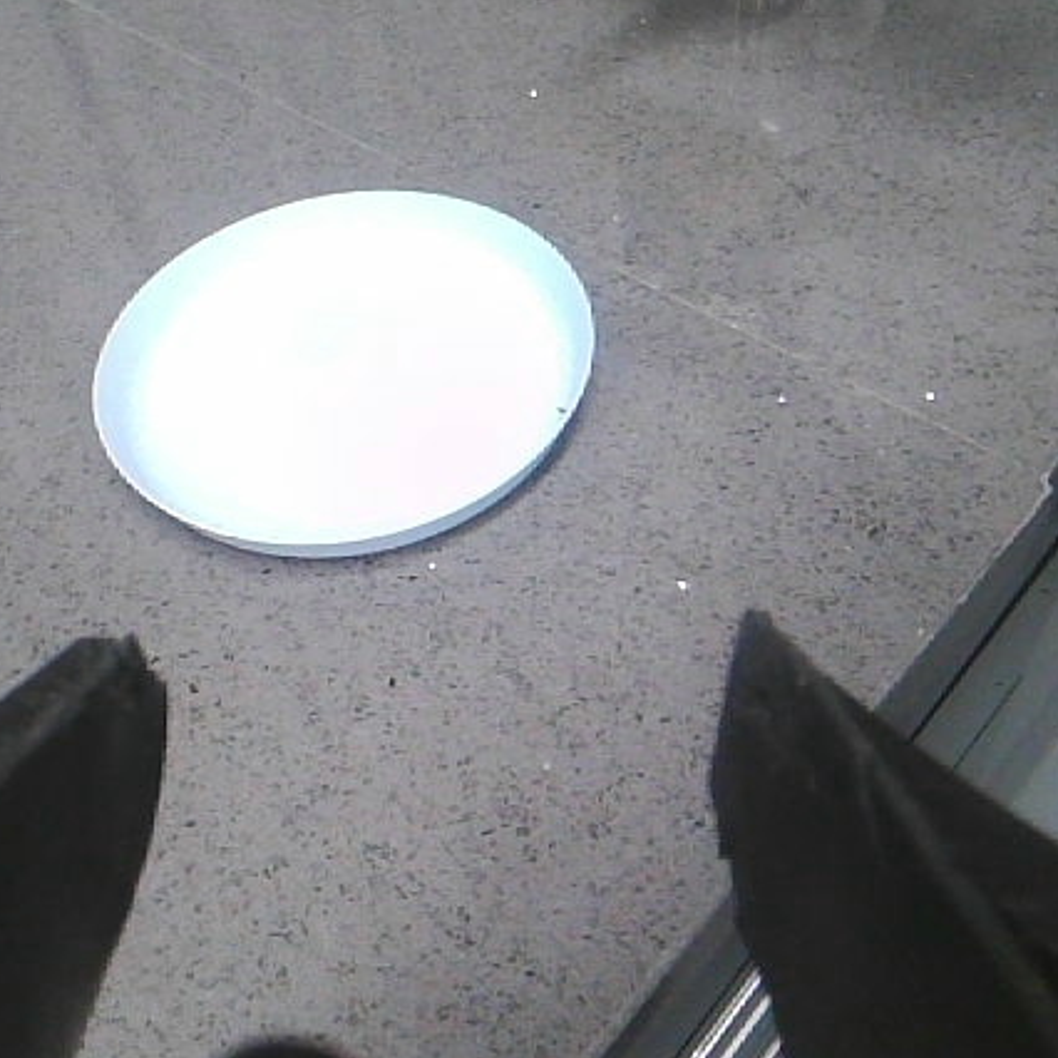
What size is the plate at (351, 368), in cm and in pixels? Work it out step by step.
Actual size ≈ 18.0 cm
Edges: (95, 373), (587, 373)
Apparent size = 587 − 95 = 492 px
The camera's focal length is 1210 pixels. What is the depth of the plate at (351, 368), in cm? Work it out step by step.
Depth = focal length × actual size ÷ apparent size = 1210 × 18.0 ÷ 492 = 44.3 cm
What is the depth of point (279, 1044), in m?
0.303
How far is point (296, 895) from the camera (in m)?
0.327
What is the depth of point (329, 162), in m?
0.558
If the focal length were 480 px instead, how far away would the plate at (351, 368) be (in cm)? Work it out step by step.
Depth = focal length × actual size ÷ apparent size = 480 × 18.0 ÷ 492 = 17.6 cm
